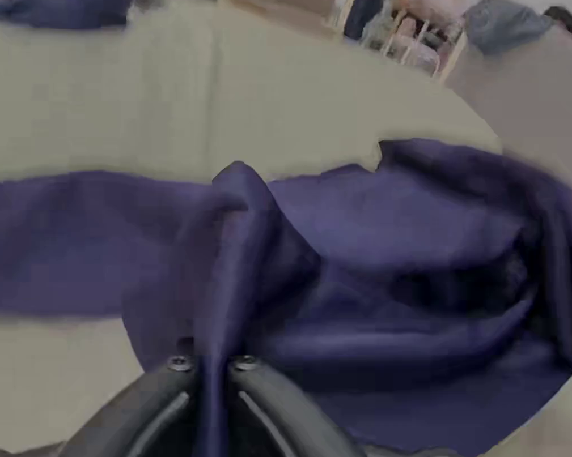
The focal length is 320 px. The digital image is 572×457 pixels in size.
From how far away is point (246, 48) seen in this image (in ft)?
1.73

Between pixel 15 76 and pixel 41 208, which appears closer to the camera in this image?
pixel 41 208

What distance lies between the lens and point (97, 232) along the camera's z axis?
0.18m

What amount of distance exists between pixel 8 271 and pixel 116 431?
0.15 m

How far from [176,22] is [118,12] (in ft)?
0.48

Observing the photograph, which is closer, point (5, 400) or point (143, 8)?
point (5, 400)

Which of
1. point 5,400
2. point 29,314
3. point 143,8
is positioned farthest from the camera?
point 143,8

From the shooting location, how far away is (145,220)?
0.20 meters

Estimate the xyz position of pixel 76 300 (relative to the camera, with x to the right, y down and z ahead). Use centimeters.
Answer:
(-11.5, 4.3, 15.2)

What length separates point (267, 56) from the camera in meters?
0.54

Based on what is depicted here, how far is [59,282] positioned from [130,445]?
138 mm

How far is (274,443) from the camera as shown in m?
0.07

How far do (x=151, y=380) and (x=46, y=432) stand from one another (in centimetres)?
10.6

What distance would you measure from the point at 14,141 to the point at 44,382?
22.4 cm

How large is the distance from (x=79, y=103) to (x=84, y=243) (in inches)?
7.84

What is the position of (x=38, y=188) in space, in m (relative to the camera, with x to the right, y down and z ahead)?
(-0.169, -0.027, 0.175)

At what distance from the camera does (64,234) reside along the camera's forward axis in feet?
0.56

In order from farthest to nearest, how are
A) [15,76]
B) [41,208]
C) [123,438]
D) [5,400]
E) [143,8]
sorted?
[143,8], [15,76], [41,208], [5,400], [123,438]

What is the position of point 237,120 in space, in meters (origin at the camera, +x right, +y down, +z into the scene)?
(-0.052, -0.124, 0.351)

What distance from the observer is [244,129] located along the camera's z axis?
13.51 inches

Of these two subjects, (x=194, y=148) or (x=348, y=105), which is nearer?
(x=194, y=148)

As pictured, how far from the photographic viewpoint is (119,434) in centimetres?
5.8

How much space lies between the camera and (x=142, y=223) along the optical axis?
0.643 ft
